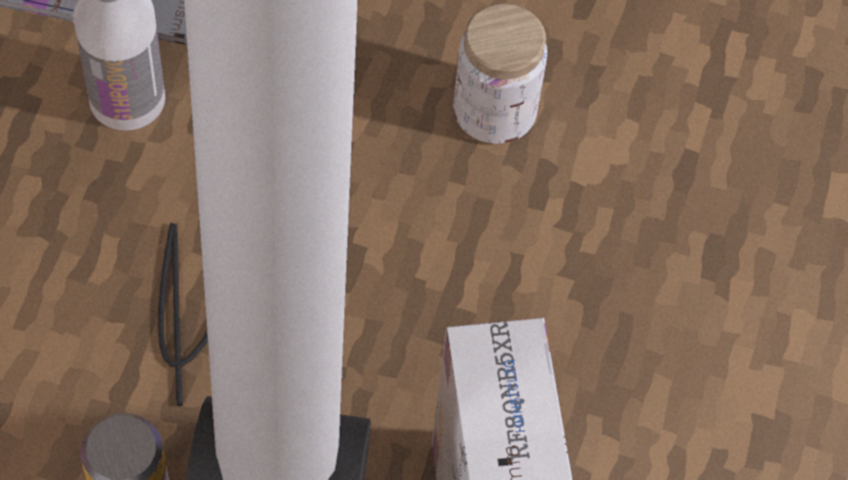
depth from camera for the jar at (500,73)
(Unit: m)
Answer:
around 1.50 metres
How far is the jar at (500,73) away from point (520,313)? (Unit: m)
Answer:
around 0.18 metres
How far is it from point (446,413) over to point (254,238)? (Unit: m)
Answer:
around 0.40 metres
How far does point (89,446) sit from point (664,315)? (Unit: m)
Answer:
around 0.46 metres
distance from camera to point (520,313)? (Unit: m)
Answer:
around 1.52 metres
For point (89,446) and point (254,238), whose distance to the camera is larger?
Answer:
point (89,446)
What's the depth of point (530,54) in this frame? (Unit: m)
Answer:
around 1.50 metres
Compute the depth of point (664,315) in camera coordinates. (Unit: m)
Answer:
around 1.53 metres
